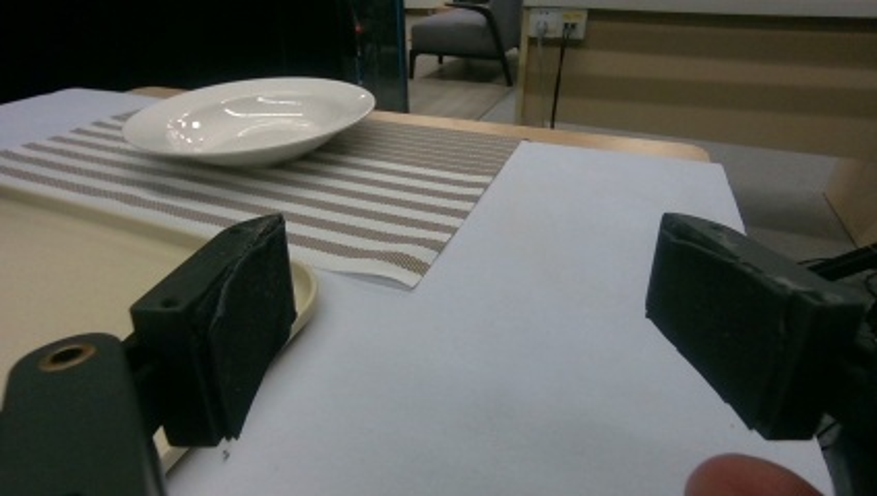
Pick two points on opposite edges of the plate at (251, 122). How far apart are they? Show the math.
Actual span ≈ 19.7 cm
Edge pixels: (122, 131), (364, 116)
Span in the image = √((364 - 122)² + (131 - 116)²) = 242 px
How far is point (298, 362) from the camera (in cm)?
20.3
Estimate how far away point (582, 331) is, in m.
0.22
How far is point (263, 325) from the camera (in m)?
0.08
